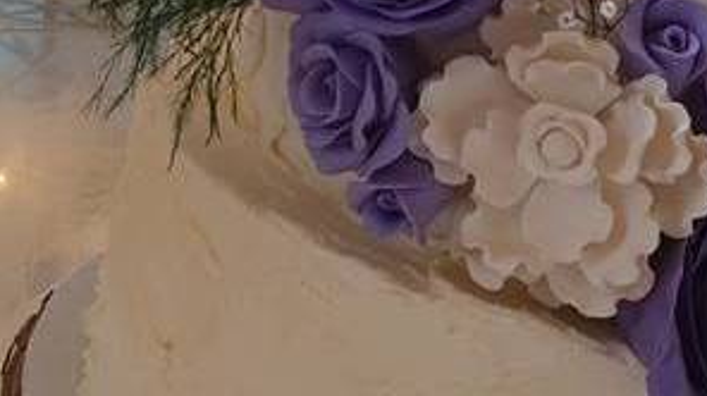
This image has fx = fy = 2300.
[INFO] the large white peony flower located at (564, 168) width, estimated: 8.3 cm.
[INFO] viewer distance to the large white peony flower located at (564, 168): 63.9 cm.
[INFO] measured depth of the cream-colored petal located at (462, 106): 65.2 cm.
